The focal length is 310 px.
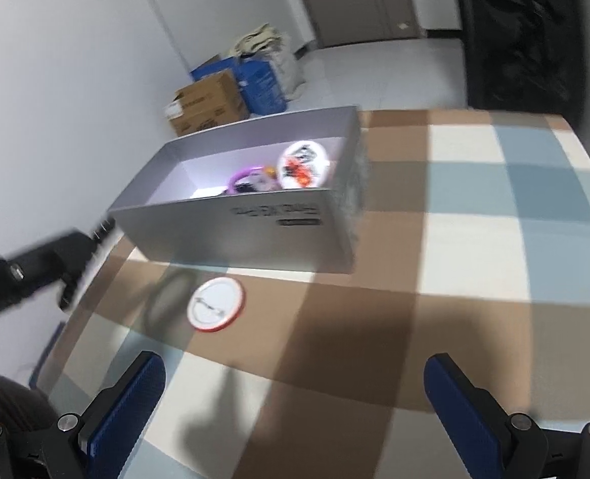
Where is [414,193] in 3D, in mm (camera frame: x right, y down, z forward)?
(83, -33, 207)

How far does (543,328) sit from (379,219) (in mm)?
123

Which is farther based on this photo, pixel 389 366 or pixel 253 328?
pixel 253 328

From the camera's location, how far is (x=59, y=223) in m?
0.789

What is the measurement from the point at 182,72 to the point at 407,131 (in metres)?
1.265

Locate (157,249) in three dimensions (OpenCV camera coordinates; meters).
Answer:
(-0.108, 0.007, 0.230)

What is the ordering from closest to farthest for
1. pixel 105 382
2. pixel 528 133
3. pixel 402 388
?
pixel 402 388, pixel 105 382, pixel 528 133

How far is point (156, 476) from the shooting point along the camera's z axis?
0.120 m

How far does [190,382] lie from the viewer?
159mm

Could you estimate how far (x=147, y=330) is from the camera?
0.198m

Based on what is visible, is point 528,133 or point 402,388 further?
point 528,133

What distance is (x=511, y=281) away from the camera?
137 mm

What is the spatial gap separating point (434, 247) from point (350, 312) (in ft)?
0.210

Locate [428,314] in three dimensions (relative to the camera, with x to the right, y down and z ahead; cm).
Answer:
(6.8, 3.7, 14.4)

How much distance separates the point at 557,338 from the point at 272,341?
0.153m

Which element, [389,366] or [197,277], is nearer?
[389,366]

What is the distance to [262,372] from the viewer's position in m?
0.152

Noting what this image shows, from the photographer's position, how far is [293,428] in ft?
0.412

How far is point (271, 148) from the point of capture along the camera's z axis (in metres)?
0.244

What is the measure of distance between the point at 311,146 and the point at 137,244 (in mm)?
159

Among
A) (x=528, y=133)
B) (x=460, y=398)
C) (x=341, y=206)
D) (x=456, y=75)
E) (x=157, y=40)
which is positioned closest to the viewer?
(x=460, y=398)

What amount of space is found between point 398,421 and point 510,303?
8.2 cm

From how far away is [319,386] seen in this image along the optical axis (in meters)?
0.137
